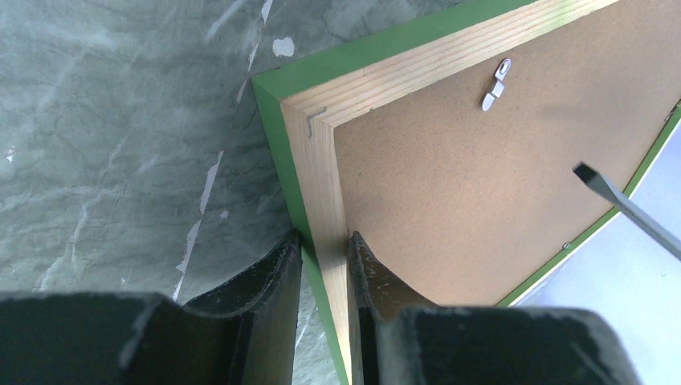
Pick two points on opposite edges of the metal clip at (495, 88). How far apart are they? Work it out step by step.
Actual size ≈ 2.3 cm
Opposite edges: (486, 110), (509, 59)
Size in the image = √((509 − 486)² + (110 − 59)²) = 56 px
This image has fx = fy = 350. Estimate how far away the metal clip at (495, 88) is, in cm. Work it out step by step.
Depth = focal length × actual size ÷ size in the image = 350 × 2.3 ÷ 56 = 14.4 cm
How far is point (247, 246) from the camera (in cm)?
14.0
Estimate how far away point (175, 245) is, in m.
0.120
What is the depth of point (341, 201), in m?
0.127
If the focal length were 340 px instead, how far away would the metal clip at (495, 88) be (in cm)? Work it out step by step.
Depth = focal length × actual size ÷ size in the image = 340 × 2.3 ÷ 56 = 14.0 cm
